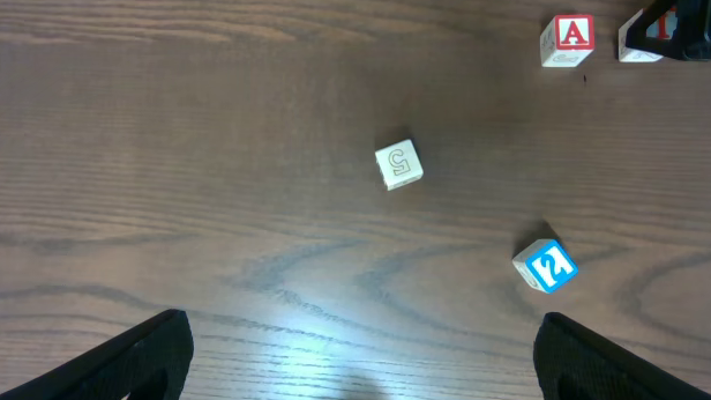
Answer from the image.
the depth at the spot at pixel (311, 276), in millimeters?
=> 320 mm
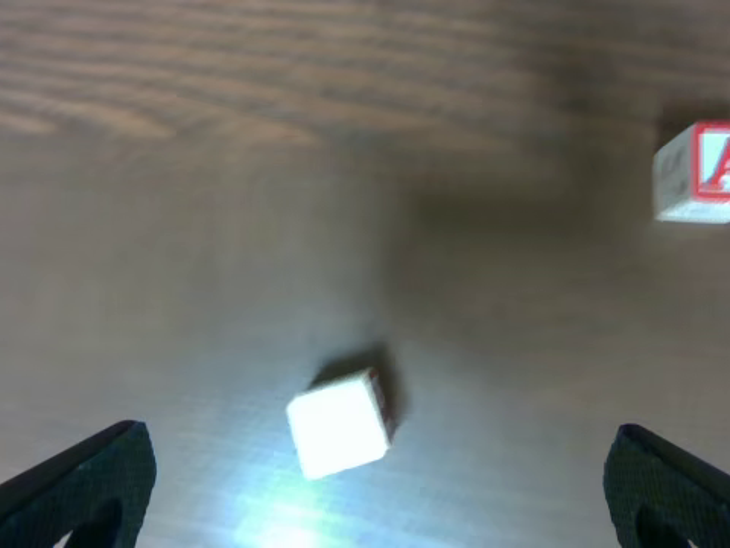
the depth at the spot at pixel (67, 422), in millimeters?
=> 226 mm
